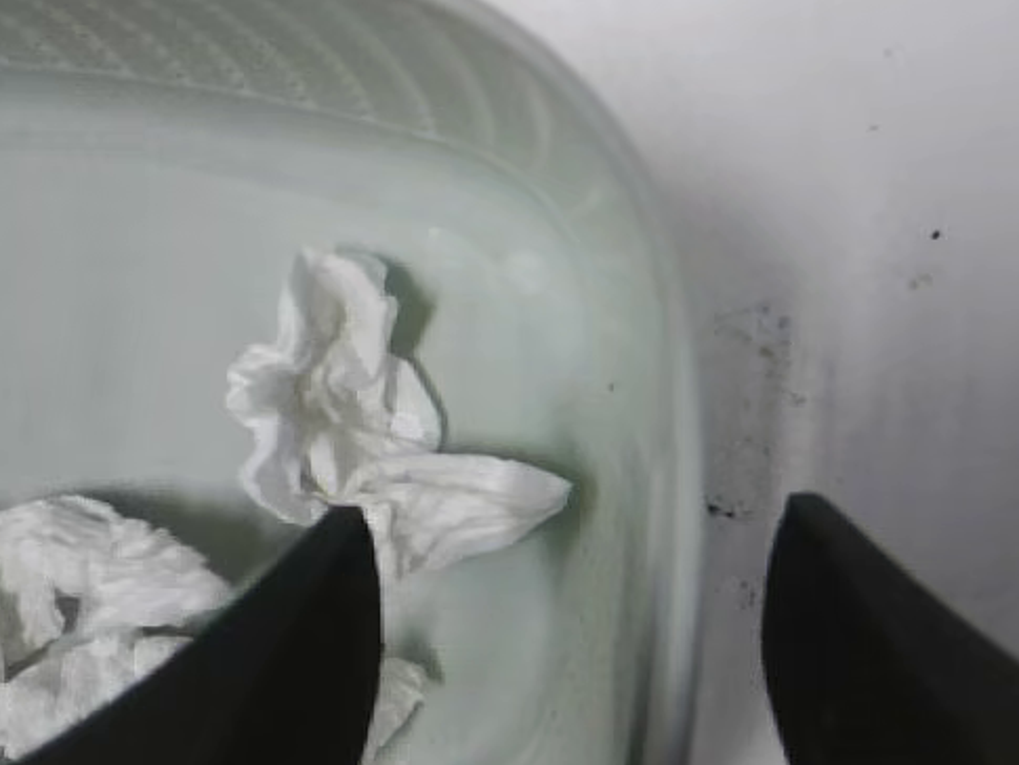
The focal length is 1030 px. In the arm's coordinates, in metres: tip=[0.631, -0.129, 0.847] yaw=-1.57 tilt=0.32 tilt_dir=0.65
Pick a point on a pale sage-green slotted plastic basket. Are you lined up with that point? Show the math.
Pale sage-green slotted plastic basket: at (64, 286)
Spot straight below the gripper: (631, 466)
Offset right in the picture ~ -0.102 m
Offset up in the picture ~ 0.029 m
Picture right, in the arm's axes = (cos(yaw), sin(yaw)) = (cos(-1.57), sin(-1.57)) = (0.001, -1.000)
Picture up, in the arm's axes = (-sin(yaw), cos(yaw)) = (1.000, 0.001)
Move = offset right * picture right + offset up * picture up = -0.102 * (0.001, -1.000) + 0.029 * (1.000, 0.001) = (0.029, 0.102) m
Goal = tip + move = (0.631, -0.129) + (0.029, 0.102) = (0.660, -0.027) m
Length of the move = sqrt(0.029**2 + 0.102**2) = 0.106 m
Lined up (within 0.02 m)? 0.106 >= 0.02, so no
